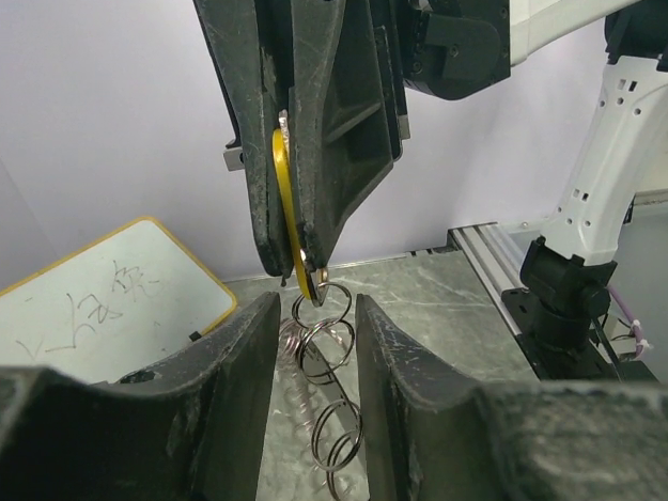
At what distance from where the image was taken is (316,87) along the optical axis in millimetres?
112

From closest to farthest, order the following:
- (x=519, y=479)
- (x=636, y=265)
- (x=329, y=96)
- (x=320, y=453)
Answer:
(x=519, y=479)
(x=329, y=96)
(x=320, y=453)
(x=636, y=265)

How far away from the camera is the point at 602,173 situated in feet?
1.31

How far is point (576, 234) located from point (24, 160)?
2.542 ft

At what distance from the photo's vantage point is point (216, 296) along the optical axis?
2.068 ft

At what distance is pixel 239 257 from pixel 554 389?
76.3cm

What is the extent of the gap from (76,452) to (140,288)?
0.61m

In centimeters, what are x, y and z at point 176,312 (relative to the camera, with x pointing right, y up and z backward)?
(-22.4, -8.8, -59.4)

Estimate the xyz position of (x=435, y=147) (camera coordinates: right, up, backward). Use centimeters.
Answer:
(16.8, 16.9, -69.1)

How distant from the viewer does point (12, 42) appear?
1.839 feet

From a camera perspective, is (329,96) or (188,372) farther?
(329,96)

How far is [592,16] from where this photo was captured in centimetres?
28.5

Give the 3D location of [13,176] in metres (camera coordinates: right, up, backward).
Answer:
(-0.510, 0.117, -0.658)

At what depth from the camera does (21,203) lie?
26.50 inches

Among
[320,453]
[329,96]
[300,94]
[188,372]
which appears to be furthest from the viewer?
[320,453]

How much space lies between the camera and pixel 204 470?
0.248 feet

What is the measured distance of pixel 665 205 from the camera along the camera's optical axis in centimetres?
76.5

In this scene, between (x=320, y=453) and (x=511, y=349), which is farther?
(x=511, y=349)

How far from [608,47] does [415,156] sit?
342 millimetres

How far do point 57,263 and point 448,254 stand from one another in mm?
599

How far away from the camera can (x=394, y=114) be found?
16.1cm

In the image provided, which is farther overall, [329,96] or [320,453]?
[320,453]

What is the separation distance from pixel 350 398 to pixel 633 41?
455 millimetres
